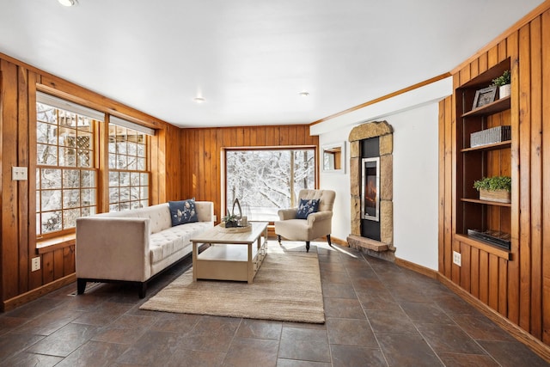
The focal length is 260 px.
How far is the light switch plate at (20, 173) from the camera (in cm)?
245.5
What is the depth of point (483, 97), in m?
2.469
